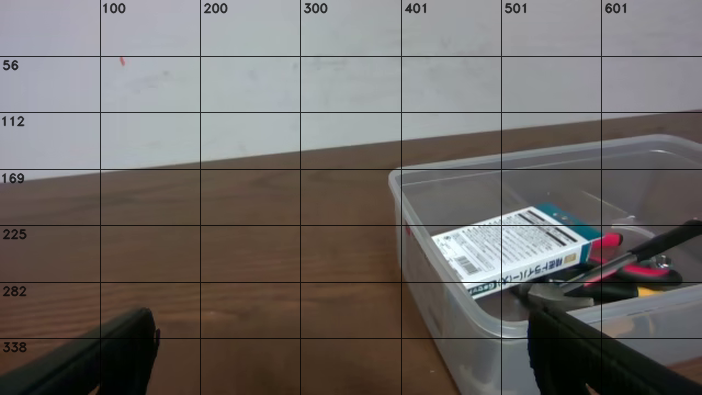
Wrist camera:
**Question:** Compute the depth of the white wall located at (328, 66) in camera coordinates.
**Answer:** 526mm.

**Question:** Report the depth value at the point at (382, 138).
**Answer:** 610mm.

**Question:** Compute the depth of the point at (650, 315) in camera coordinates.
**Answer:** 207mm.

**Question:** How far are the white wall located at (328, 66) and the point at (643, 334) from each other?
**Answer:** 469mm.

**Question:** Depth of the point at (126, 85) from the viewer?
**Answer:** 501mm.

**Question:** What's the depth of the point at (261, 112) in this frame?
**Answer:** 546mm.

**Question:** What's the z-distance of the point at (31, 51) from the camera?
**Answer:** 464mm.

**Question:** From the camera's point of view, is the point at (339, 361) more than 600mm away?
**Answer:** No.

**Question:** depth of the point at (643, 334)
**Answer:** 217mm.

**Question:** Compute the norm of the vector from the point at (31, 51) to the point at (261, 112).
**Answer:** 301mm.

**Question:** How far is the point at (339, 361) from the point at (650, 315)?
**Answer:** 206mm.

